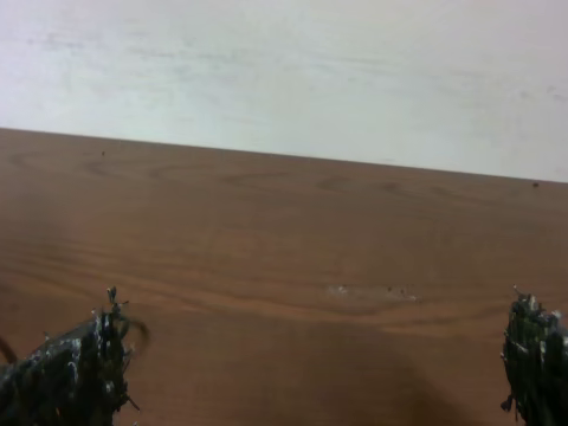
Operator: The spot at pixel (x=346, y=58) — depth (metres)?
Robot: 0.535 metres.
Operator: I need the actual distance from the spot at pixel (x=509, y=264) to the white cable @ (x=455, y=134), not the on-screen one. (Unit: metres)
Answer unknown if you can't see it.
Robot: unknown
